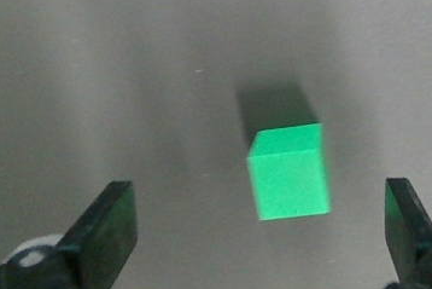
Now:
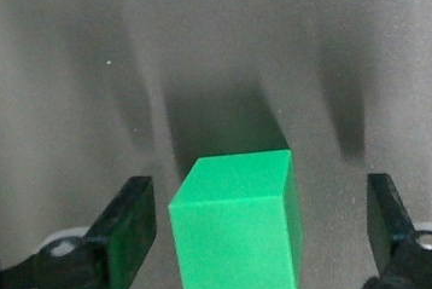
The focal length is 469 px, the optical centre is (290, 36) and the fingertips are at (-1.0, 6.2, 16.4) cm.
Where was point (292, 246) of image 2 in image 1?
[325, 180]
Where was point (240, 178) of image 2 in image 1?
[288, 141]
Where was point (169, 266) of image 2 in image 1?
[238, 202]
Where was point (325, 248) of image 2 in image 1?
[345, 186]
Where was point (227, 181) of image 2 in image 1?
[281, 143]
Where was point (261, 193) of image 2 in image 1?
[303, 148]
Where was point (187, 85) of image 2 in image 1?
[250, 83]
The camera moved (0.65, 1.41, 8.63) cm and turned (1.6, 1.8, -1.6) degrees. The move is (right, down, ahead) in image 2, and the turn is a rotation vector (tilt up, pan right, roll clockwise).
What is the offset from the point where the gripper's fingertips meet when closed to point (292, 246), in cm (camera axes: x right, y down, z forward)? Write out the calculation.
In image 1: (325, 180)
Lens distortion: small
Without the rotation = (325, 180) rotated by (-1.6, -1.8, 1.6) degrees = (306, 195)
Parallax in y = 195 − 246 = -51 px
Pixels from centre = 195 − 36 = 159 px
Depth = (focal length × move down − pixels from centre × move ahead) ÷ parallax = (469 × 1.41 − 159 × 8.63) ÷ (-51) = (661.29 − 1372.17) ÷ (-51) = -710.88 ÷ (-51) = 13.9 cm
Right of the camera = (x − centre x) × depth ÷ focal length = (292 − 290) × 13.9 ÷ 469 = 0.1 cm
Down from the camera = (y − centre y) × depth ÷ focal length = (246 − 36) × 13.9 ÷ 469 = 6.2 cm
Offset = (right, down, depth) − fingertips = (0.1, 6.2, 13.9) − (-1.0, 6.2, 16.4) = (1.1, 0.0, -2.5) cm
If I closed now, would that point be between the fingertips? maybe
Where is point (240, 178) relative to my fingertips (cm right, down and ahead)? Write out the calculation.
In image 1: (288, 141)
Lens distortion: small
Without the rotation = (288, 141) rotated by (-1.6, -1.8, 1.6) degrees = (270, 155)
Parallax in x = 270 − 240 = 30 px
Pixels from centre = 270 − 290 = -20 px
Depth = (focal length × move right − pixels from centre × move ahead) ÷ parallax = (469 × 0.65 − (-20) × 8.63) ÷ 30 = (304.85 − (-172.6)) ÷ 30 = 477.45 ÷ 30 = 15.9 cm
Right of the camera = (x − centre x) × depth ÷ focal length = (240 − 290) × 15.9 ÷ 469 = -1.7 cm
Down from the camera = (y − centre y) × depth ÷ focal length = (178 − 36) × 15.9 ÷ 469 = 4.8 cm
Offset = (right, down, depth) − fingertips = (-1.7, 4.8, 15.9) − (-1.0, 6.2, 16.4) = (-0.7, -1.4, -0.5) cm
If I closed now, would that point be between the fingertips? maybe
